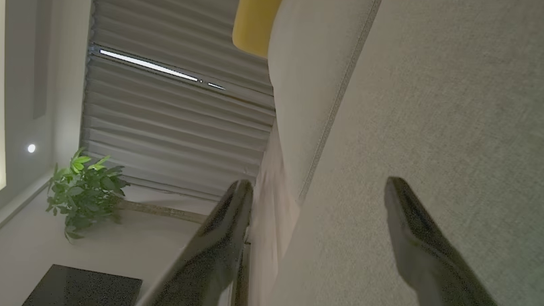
In this picture, how far from the camera is the spot at pixel <239, 134> in cm? Write numbers in words.
Four hundred five centimetres
Straight-line distance, the spot at pixel <346, 39> to the spot at pixel <239, 134> in cm? Write numbers in words.
Three hundred forty-nine centimetres
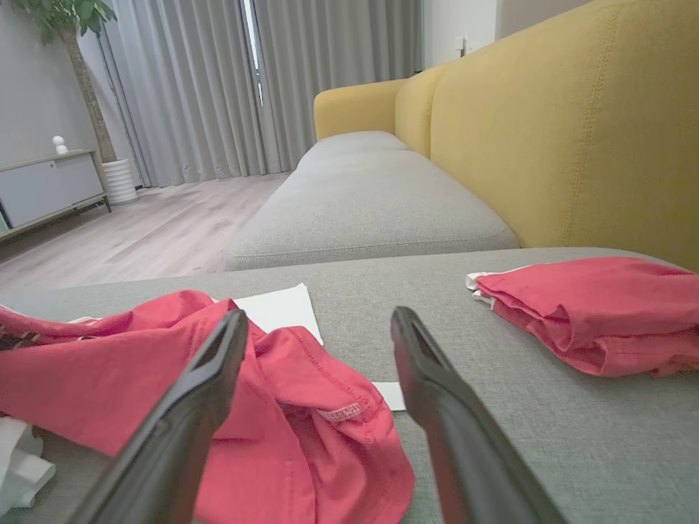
In this picture, how far from the camera is the spot at pixel <210, 210> in cm? Write numbers in words.
Two hundred fifty-two centimetres
Straight-line distance, the spot at pixel <459, 225> to the spot at pixel <203, 231> in cm? Write numbers in words.
One hundred seventy-two centimetres
